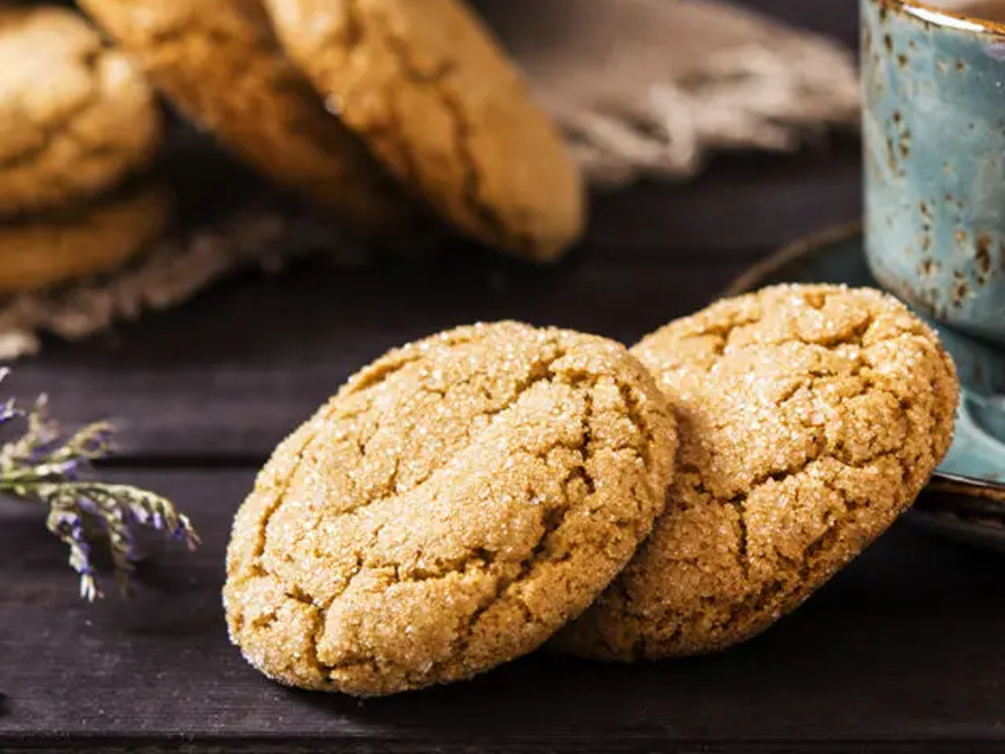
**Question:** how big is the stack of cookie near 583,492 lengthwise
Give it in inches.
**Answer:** 3.3

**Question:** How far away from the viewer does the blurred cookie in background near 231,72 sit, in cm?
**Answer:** 46.7

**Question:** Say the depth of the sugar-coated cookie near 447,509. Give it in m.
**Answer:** 0.330

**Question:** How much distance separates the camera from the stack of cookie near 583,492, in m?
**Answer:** 0.329

